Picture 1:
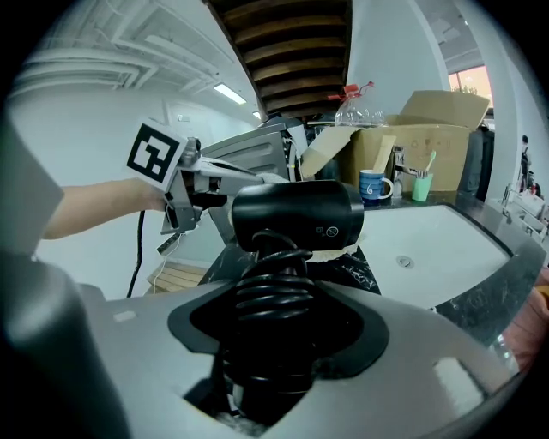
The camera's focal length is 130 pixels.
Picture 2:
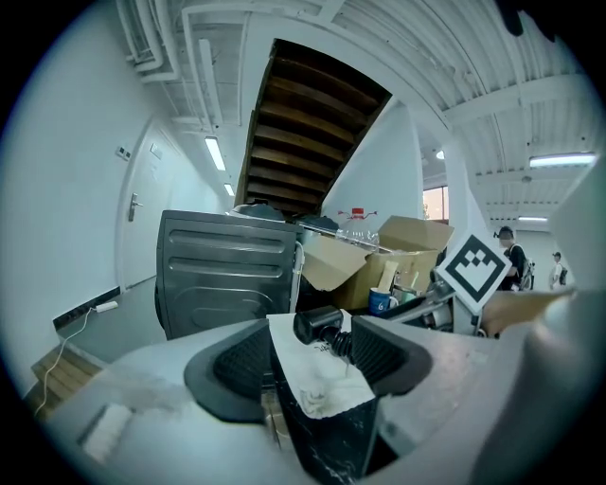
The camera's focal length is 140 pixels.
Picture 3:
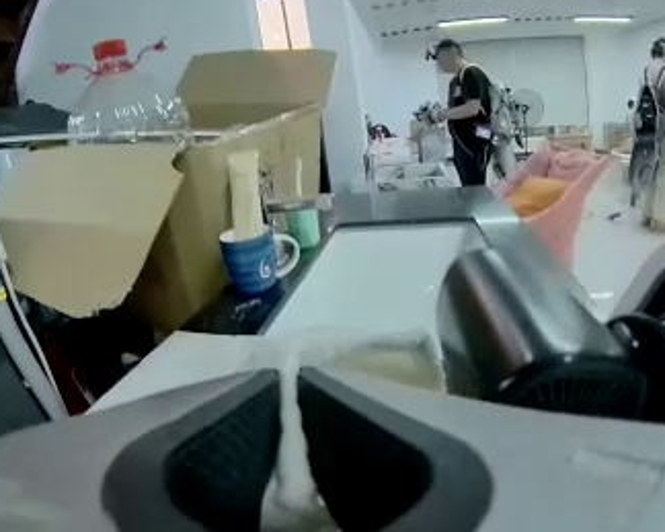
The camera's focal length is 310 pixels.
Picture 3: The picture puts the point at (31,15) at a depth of 79.1cm.
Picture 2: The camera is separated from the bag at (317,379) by 18.1cm.
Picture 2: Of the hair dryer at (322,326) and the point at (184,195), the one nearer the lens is the hair dryer at (322,326).
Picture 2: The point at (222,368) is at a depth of 4.5cm.
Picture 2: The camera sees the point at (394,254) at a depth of 53.8cm.
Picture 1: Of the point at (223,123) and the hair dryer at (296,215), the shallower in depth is the hair dryer at (296,215).
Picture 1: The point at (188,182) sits 14.0cm from the camera.
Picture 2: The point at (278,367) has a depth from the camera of 20.6cm.
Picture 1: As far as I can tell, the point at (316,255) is 19.8cm from the camera.
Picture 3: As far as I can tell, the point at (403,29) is 346.5cm from the camera.
